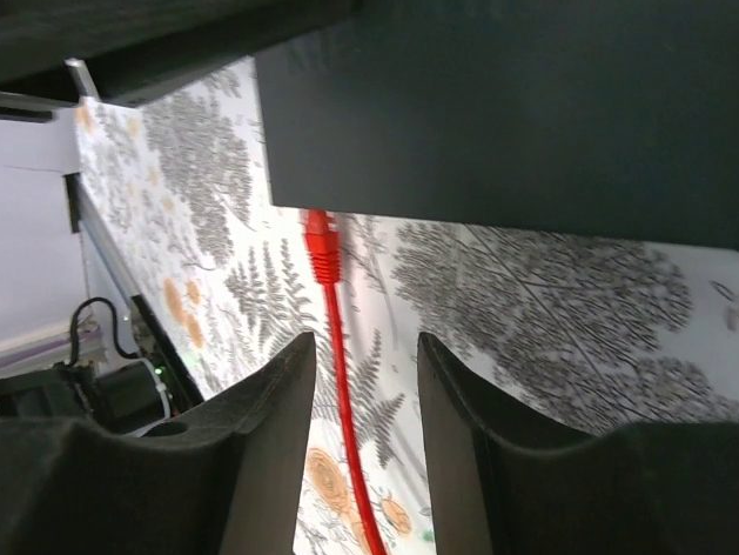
Guess how far pixel column 172, row 387 is from the lens.
(A) 204 mm
(B) 431 mm
-> (B)
Straight-line distance, pixel column 663, row 342 to pixel column 644, row 416?
(A) 11 mm
(B) 22 mm
-> (B)
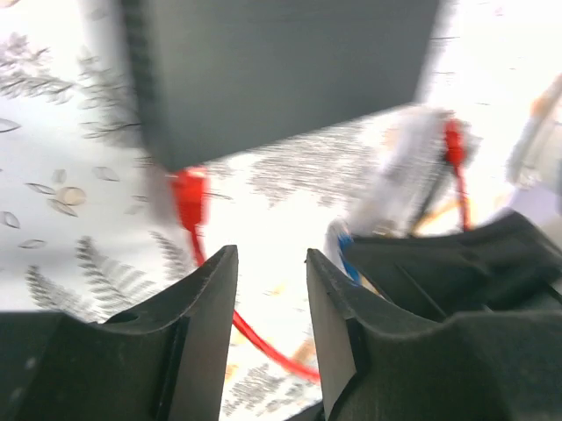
Guess how far pixel column 197, row 53 is from the lens.
(A) 280 mm
(B) 197 mm
(C) 97 mm
(D) 138 mm
-> (C)
Straight-line distance, pixel column 395, row 234 to pixel column 181, row 229?
(A) 114 mm
(B) 241 mm
-> (B)
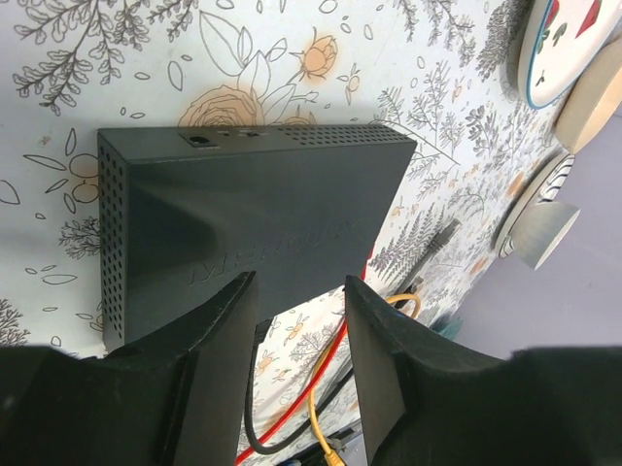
Guess how far pixel column 49, row 249 is from the lens.
(A) 280 mm
(B) 129 mm
-> (B)
Straight-line distance, pixel column 512, row 240 to pixel column 226, row 436?
(A) 359 mm
(B) 648 mm
(C) 1172 mm
-> (B)
